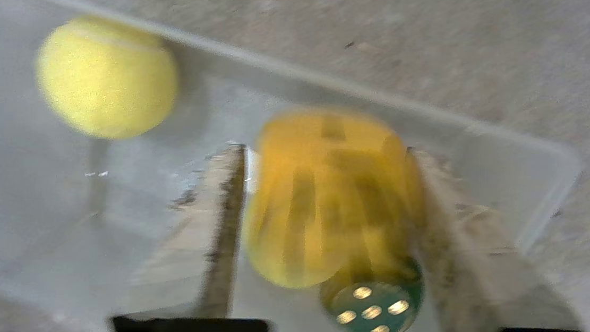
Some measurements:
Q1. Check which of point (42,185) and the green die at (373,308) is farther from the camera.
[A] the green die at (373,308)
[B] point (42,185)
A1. B

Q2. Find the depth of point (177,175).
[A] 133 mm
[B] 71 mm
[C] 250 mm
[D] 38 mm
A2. C

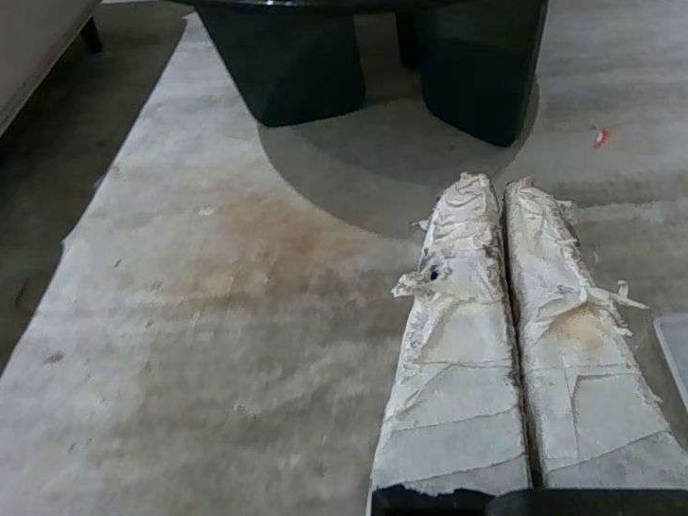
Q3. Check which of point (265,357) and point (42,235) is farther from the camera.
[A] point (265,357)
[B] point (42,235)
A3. B

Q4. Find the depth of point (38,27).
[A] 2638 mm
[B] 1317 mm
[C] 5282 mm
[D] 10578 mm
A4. B

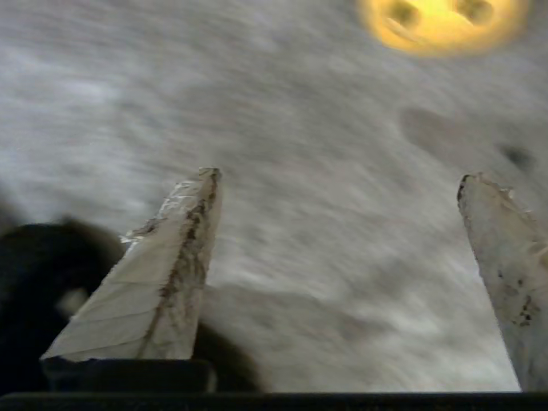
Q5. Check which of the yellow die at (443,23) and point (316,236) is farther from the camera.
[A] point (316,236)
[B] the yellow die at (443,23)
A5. A

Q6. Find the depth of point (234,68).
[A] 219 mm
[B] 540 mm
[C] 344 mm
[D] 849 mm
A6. A

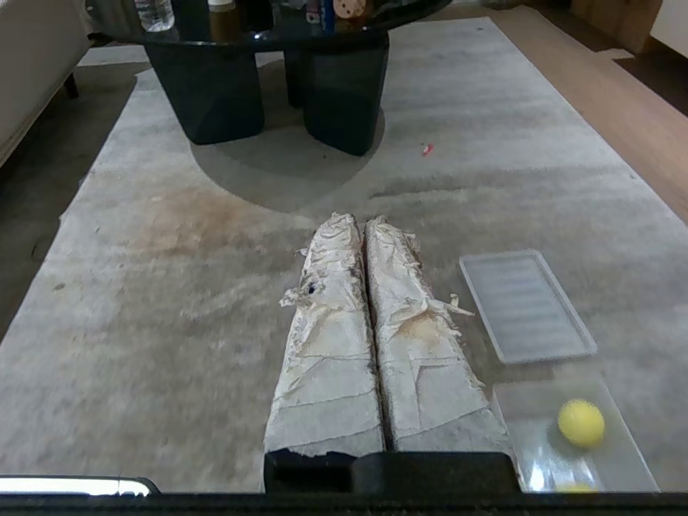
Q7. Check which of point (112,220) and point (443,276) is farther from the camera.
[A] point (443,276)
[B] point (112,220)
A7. B

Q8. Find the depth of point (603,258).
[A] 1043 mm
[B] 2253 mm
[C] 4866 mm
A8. A

